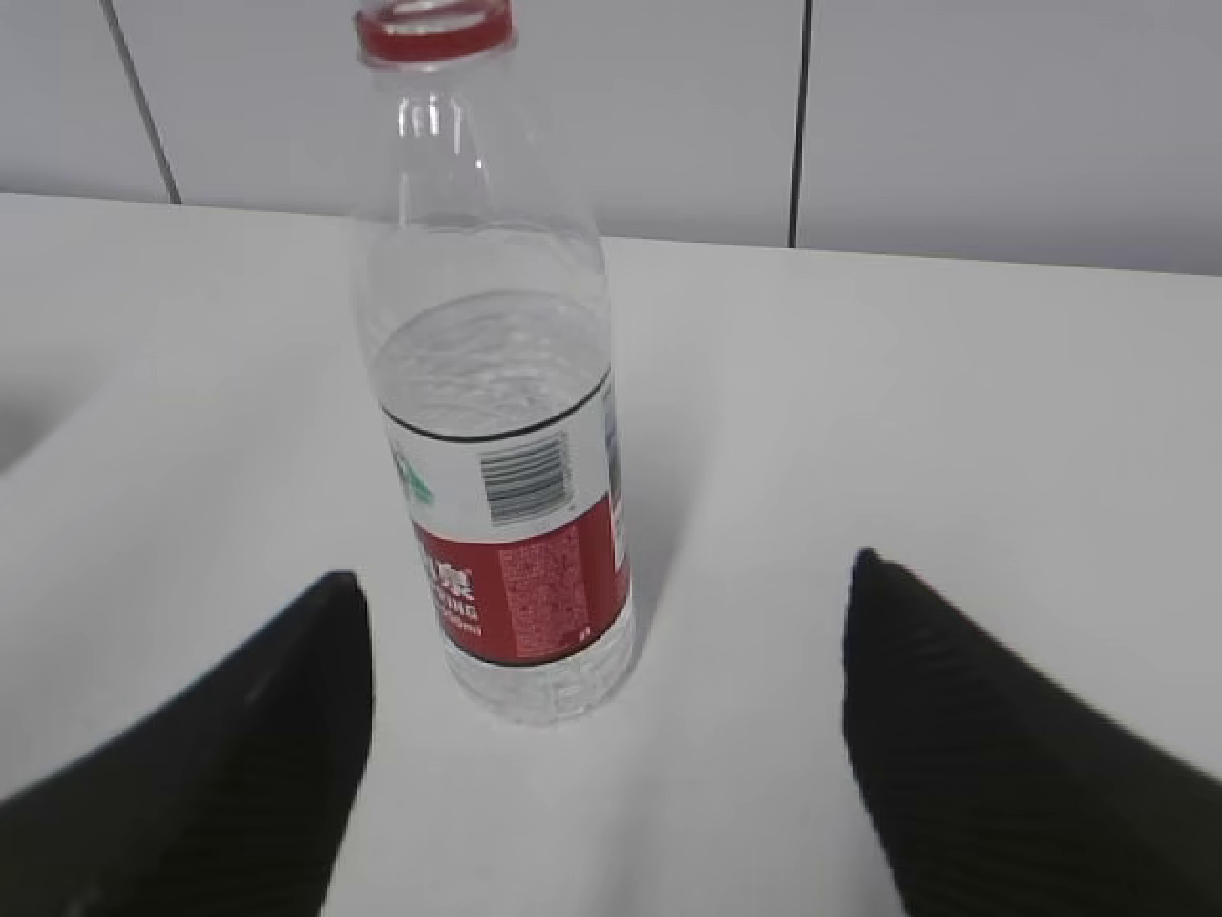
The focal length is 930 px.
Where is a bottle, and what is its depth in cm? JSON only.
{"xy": [482, 277], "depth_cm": 20.9}
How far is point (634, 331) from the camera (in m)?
0.483
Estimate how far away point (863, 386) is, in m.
0.431
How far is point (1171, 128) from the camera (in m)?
0.465
